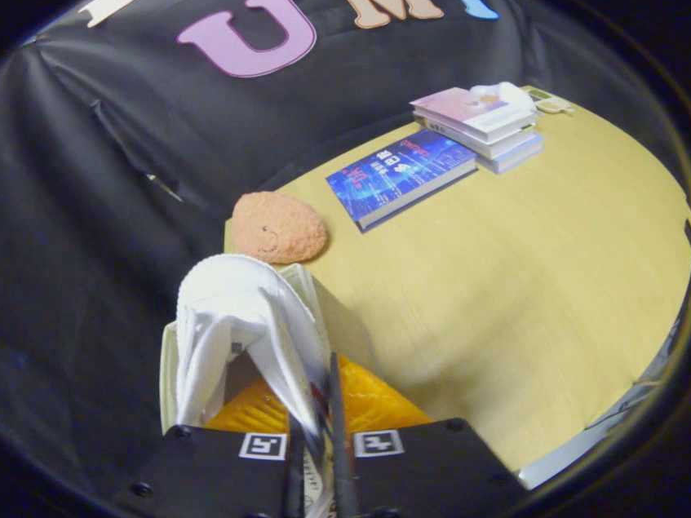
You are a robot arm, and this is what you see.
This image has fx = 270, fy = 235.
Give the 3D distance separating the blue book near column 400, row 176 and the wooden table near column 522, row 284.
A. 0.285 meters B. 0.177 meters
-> A
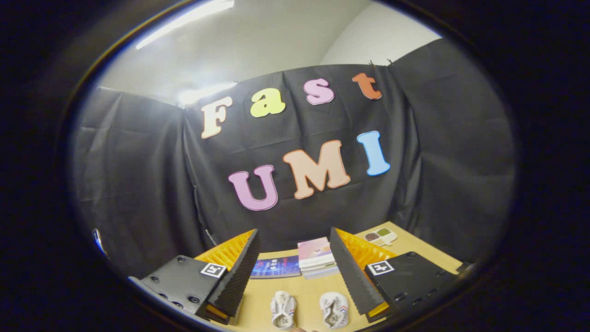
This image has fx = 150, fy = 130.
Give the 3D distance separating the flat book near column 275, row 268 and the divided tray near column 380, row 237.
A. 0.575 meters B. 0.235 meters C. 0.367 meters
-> A
